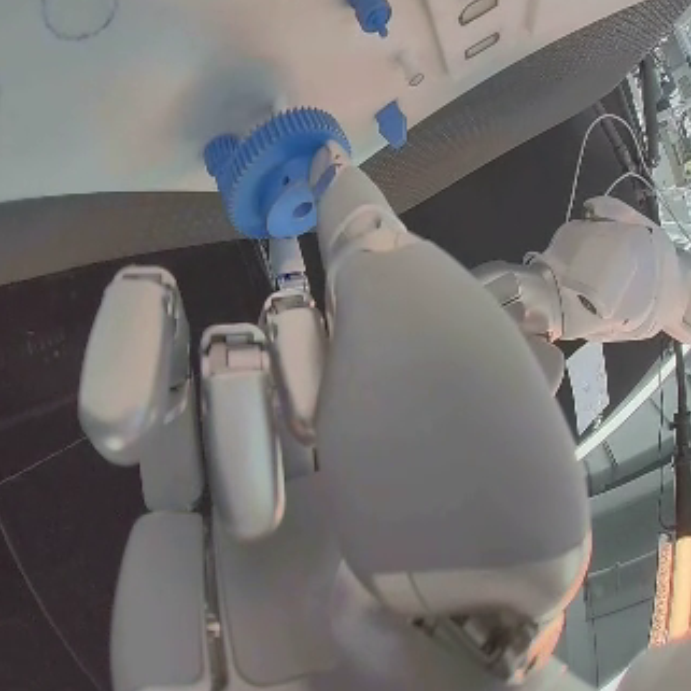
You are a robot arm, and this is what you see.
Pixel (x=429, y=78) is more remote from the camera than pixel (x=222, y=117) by 4.3 cm.
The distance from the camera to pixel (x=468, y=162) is 46.0 cm.
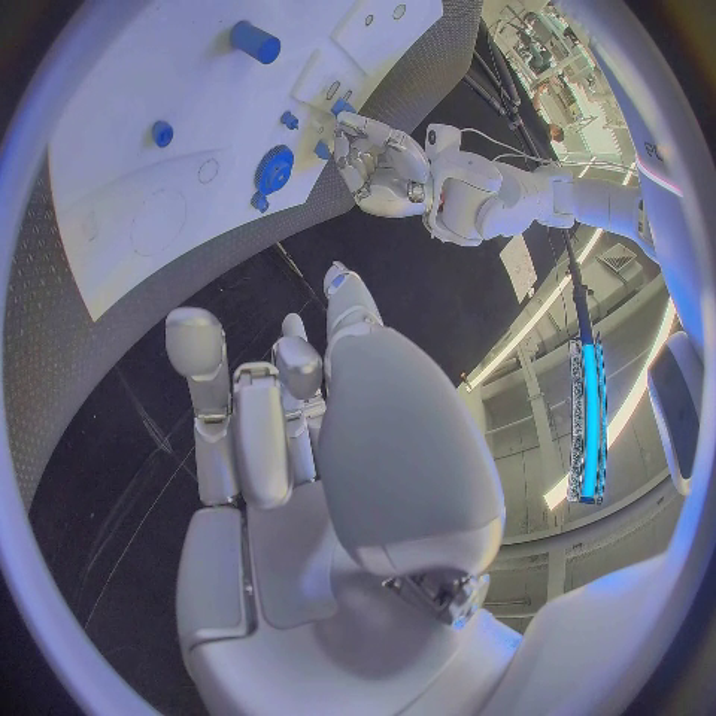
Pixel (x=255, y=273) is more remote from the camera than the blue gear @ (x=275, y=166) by 54.3 cm.
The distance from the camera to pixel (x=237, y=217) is 23.3 cm.
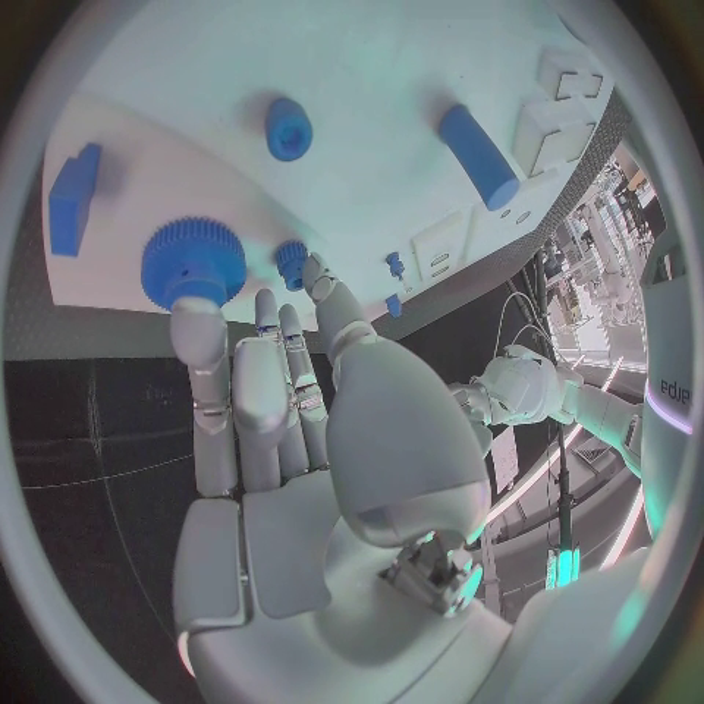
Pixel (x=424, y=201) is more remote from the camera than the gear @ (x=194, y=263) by 4.4 cm.
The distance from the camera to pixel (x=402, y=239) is 16.0 cm.
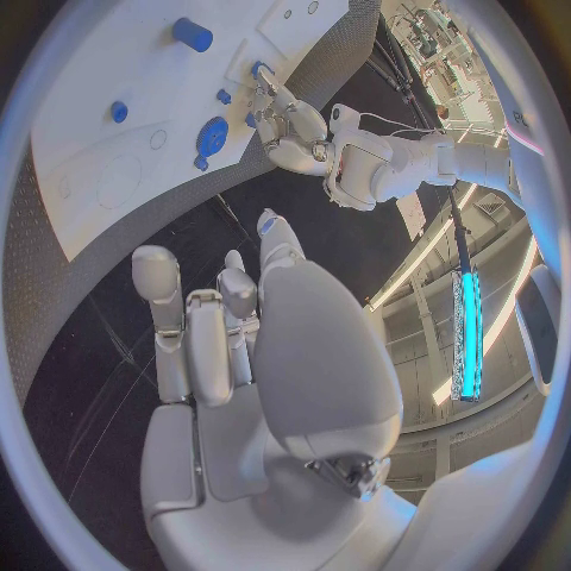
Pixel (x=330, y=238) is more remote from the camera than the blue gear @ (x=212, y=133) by 82.1 cm.
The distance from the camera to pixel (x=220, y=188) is 40.8 cm.
